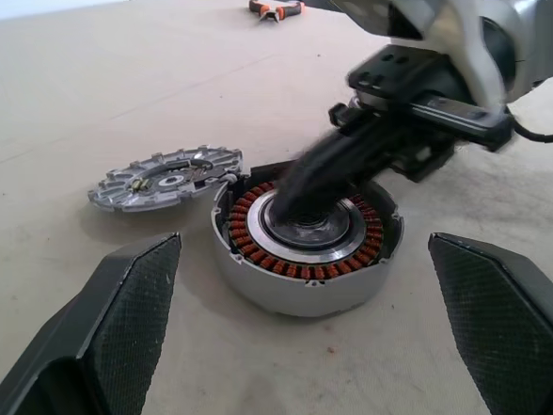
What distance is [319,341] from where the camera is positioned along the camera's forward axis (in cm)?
15.2

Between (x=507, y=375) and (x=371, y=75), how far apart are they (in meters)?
0.142

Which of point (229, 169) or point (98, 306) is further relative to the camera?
point (229, 169)

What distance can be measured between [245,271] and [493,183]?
184 millimetres

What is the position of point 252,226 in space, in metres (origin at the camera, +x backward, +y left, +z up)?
(-0.170, 0.011, -0.009)

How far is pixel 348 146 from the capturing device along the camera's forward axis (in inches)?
6.69

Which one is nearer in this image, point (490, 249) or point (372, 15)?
point (490, 249)

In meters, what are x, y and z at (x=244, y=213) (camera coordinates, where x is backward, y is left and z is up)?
(-0.179, 0.015, -0.003)

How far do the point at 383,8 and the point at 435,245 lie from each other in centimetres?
11.0

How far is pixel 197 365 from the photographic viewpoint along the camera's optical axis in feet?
0.472

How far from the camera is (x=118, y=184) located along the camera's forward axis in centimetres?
20.0

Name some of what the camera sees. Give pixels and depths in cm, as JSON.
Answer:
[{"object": "lid", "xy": [165, 178], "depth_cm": 20.5}, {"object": "motor housing", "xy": [308, 245], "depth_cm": 16.2}]

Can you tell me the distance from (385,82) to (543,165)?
0.581ft

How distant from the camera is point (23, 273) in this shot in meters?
0.176

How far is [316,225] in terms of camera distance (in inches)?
6.78

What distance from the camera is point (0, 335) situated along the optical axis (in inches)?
5.93

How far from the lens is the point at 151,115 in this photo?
0.310 meters

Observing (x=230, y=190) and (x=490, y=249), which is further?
(x=230, y=190)
